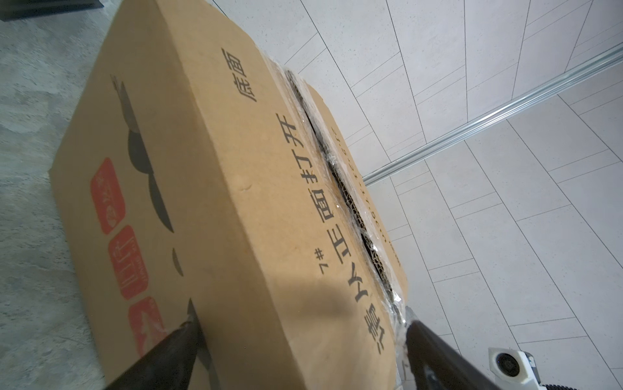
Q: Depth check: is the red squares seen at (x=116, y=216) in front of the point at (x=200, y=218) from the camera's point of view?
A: No
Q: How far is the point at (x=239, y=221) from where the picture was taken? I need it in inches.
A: 3.1 inches.
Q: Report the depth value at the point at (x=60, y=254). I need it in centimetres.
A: Somewhere near 16.5 centimetres.
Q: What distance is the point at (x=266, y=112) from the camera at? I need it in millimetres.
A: Estimated at 122 millimetres.
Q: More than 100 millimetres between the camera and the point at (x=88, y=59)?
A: Yes
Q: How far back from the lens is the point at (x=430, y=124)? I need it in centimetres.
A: That's 72.4 centimetres.
